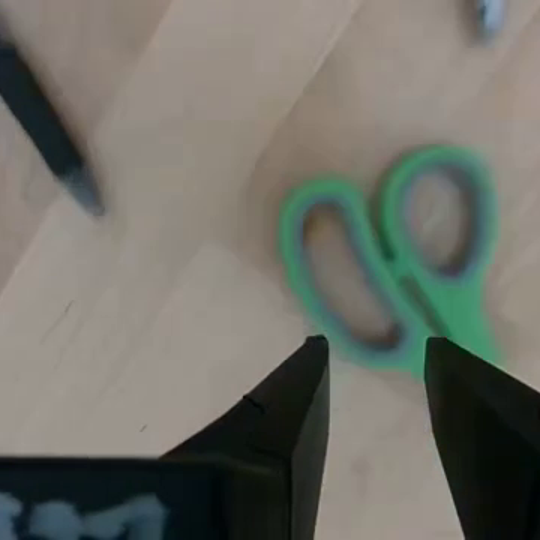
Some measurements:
Query: From the camera's view, does putting your hand on the right side of the scissors at <438, 312> and pushing move the scissors at <438, 312> toward the dark pen at <8, 72>?
Result: yes
Query: In the camera view, does sliding the dark pen at <8, 72> toward the scissors at <438, 312> mean moving it left or right?
Result: right
